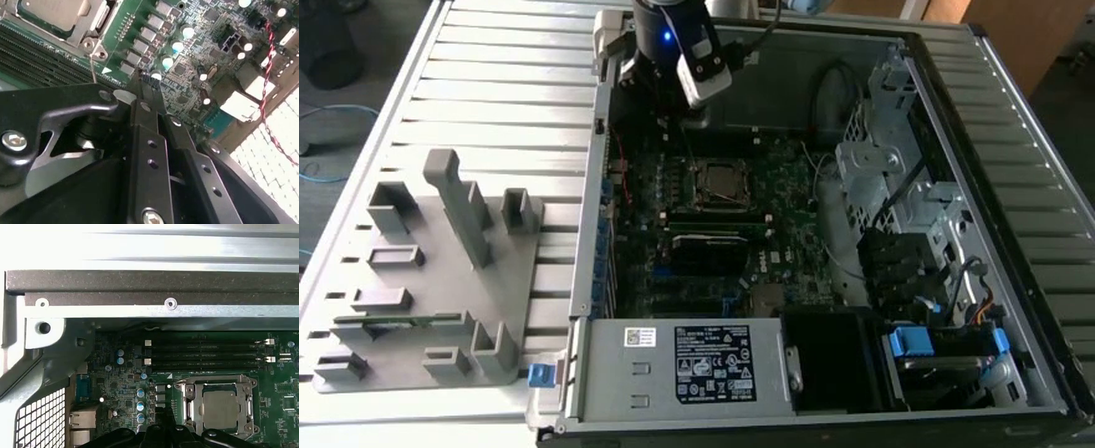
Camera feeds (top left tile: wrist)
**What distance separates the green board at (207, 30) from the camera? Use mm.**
198 millimeters.

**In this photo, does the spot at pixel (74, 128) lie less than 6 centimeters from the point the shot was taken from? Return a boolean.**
False

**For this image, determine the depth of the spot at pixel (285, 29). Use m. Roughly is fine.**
0.19 meters.

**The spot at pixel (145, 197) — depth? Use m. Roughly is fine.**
0.07 meters.

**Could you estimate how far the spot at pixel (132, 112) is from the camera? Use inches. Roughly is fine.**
5 inches.

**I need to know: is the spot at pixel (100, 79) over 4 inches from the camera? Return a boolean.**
True

